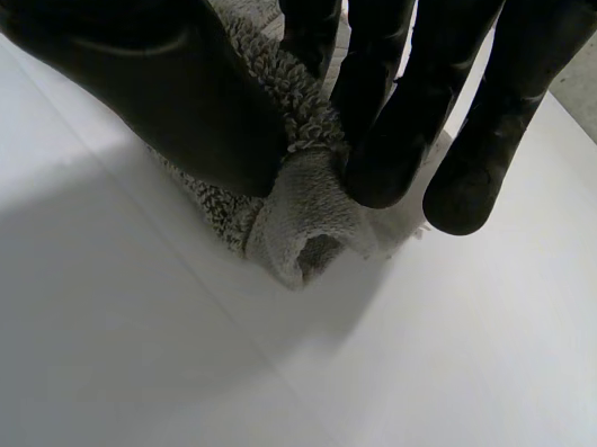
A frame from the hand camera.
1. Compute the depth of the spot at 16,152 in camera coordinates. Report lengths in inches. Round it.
~5 in
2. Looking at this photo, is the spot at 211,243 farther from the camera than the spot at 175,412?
Yes
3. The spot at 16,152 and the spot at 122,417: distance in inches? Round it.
~3 in
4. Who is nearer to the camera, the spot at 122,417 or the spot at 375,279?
The spot at 122,417
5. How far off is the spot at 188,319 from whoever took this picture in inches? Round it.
~5 in
